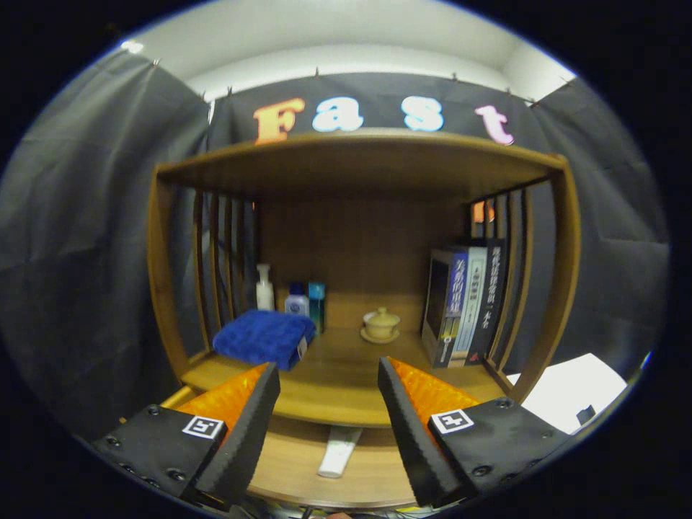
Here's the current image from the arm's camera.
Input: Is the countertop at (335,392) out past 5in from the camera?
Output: yes
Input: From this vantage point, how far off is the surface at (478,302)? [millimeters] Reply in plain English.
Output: Looking through the camera, the surface at (478,302) is about 357mm away.
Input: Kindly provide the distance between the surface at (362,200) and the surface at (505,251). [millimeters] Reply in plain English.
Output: Between the surface at (362,200) and the surface at (505,251), the distance is 361mm.
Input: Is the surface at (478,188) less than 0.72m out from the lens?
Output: yes
